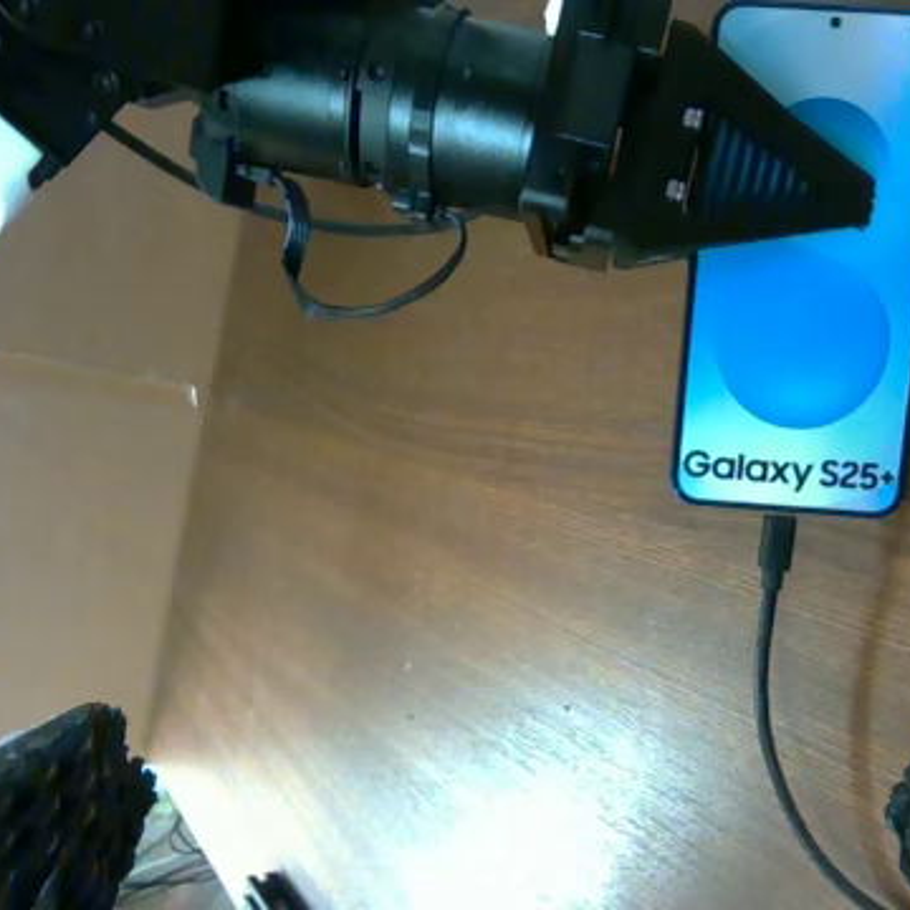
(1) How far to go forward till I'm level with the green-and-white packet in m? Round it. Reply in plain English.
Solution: I can't see the green-and-white packet here.
